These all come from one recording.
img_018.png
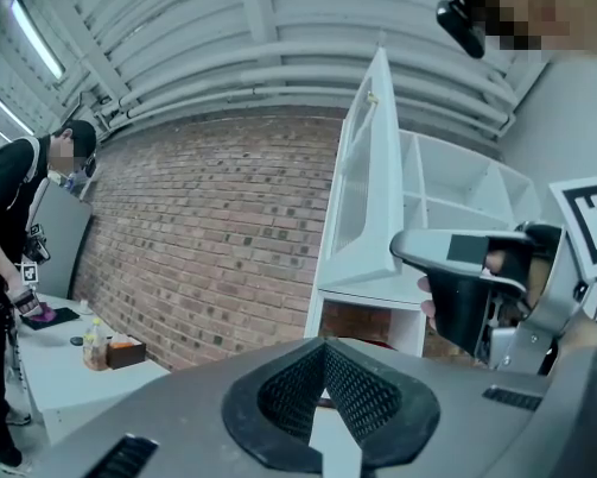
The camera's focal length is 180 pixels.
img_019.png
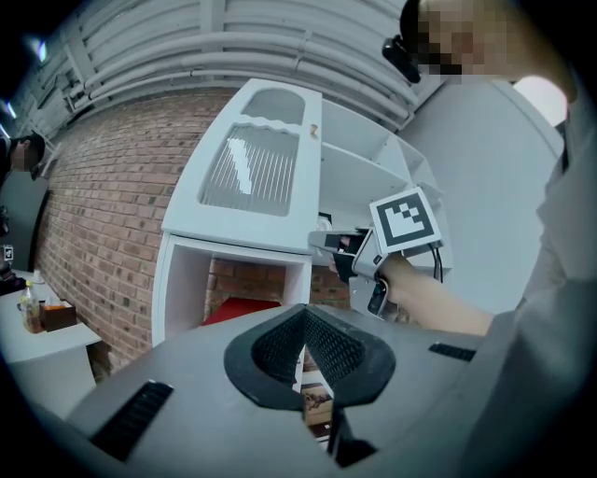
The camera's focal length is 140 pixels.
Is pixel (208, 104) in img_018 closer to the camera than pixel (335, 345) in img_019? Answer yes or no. no
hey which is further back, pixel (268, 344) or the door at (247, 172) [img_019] the door at (247, 172)
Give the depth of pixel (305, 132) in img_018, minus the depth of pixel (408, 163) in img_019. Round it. 0.41 metres
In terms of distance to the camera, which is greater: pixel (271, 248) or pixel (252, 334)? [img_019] pixel (271, 248)
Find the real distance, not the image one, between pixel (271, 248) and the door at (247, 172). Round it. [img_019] 0.17 metres
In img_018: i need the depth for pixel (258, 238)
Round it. 0.84 metres
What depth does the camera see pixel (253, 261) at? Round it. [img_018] 0.80 metres
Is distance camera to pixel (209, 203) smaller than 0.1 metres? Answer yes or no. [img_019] no
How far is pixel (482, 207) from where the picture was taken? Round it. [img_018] 0.56 metres
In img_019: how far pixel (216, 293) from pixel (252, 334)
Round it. 0.51 metres
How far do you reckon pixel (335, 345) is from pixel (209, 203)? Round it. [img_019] 0.28 metres
